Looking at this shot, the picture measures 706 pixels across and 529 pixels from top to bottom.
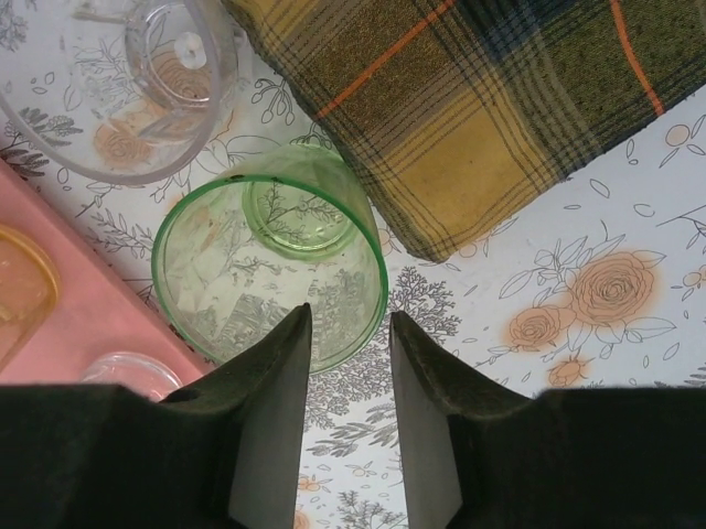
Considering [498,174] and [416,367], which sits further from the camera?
[498,174]

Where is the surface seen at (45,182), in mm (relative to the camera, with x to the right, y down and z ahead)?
(-147, -38, 204)

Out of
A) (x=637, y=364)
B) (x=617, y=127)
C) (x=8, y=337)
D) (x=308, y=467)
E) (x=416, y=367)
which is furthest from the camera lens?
(x=308, y=467)

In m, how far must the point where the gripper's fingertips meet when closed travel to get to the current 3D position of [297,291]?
0.064

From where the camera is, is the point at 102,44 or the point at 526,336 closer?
the point at 102,44

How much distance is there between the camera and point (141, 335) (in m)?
0.241

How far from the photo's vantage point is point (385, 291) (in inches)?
5.16

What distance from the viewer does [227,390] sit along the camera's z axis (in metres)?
0.078

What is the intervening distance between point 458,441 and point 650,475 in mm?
23

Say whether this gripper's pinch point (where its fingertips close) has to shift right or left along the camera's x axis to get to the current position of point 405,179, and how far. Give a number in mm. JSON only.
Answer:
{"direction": "right", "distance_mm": 20}

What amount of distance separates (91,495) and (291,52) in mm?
136

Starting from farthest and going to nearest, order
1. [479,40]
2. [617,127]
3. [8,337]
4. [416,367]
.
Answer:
[8,337] > [617,127] > [479,40] > [416,367]

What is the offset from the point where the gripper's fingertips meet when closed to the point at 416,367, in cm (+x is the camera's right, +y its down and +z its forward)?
(1.5, 0.3, -5.6)

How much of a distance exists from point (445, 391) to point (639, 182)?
0.169 meters

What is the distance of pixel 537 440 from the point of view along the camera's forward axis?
0.120ft

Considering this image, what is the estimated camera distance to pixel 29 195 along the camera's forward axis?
0.200 meters

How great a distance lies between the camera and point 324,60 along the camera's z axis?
0.137 meters

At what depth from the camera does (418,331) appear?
120mm

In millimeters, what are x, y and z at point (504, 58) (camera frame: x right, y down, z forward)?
(48, -66, 139)

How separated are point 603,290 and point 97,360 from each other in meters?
0.281

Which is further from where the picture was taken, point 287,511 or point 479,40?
point 479,40

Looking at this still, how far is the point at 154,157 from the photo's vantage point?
7.66 inches

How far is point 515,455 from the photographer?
0.041 meters

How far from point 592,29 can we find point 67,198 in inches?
9.04

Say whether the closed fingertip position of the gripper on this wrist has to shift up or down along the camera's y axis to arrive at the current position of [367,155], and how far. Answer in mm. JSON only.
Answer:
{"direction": "up", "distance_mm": 57}

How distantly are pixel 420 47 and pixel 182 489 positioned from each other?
5.25 inches

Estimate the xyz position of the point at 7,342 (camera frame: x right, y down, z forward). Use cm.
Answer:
(-16.1, 3.7, 19.8)
